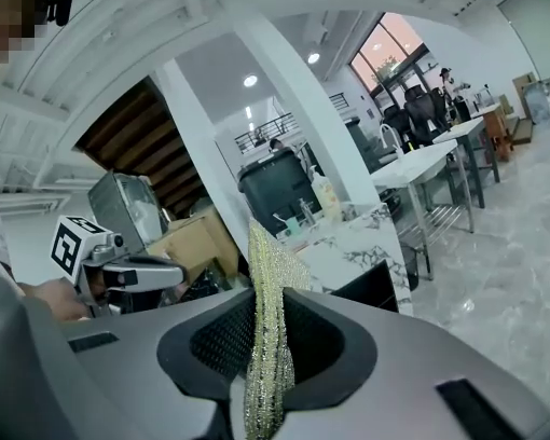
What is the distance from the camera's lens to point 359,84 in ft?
15.288

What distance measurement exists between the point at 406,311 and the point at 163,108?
279.3cm

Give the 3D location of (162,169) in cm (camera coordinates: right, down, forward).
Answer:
(-177.0, -76.2, 219.0)

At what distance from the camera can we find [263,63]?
0.993 meters

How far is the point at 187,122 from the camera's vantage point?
3.644ft

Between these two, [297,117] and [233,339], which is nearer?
[233,339]

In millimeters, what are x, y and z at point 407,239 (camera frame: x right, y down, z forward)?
(1077, 180, 1130)

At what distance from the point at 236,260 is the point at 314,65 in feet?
21.838

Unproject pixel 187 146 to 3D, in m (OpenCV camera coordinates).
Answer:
(-0.705, -0.582, 1.136)

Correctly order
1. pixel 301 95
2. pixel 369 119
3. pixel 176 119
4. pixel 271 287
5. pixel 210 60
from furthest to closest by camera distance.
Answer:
pixel 369 119
pixel 210 60
pixel 176 119
pixel 301 95
pixel 271 287

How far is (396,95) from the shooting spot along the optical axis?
381.8 cm

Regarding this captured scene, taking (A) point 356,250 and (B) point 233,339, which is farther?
(A) point 356,250

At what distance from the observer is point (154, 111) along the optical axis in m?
1.444

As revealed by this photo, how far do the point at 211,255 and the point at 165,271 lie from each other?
0.932 m

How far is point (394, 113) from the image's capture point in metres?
2.084

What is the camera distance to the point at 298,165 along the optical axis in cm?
134.3

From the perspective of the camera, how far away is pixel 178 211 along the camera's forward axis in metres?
2.776

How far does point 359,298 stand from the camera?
631 mm

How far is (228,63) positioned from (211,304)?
15.512 ft

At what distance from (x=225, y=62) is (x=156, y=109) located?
8.964ft

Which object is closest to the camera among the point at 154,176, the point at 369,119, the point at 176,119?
the point at 176,119

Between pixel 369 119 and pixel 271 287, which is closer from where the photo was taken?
pixel 271 287

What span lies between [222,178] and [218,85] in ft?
11.978
